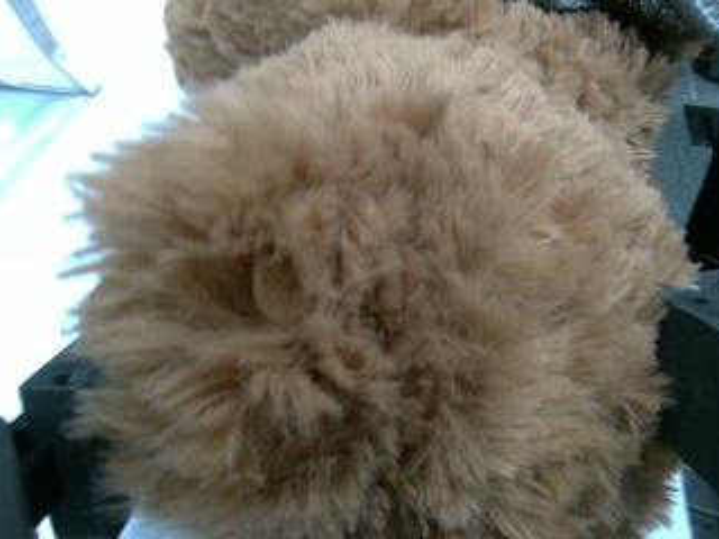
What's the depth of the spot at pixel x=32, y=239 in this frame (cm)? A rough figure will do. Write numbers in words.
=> Twenty-three centimetres.
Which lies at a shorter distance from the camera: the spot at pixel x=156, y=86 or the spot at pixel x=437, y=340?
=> The spot at pixel x=437, y=340.
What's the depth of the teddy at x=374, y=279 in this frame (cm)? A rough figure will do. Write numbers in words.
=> Six centimetres.
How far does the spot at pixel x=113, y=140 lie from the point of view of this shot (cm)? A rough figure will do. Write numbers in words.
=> Twenty-seven centimetres.
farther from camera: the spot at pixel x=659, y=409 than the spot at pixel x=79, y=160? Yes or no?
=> No.
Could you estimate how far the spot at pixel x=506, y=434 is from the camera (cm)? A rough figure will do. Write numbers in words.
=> Seven centimetres.
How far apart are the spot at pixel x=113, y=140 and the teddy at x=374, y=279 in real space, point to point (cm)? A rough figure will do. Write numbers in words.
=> Twenty-five centimetres.
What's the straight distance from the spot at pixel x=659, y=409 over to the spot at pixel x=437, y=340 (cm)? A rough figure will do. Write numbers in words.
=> Four centimetres.
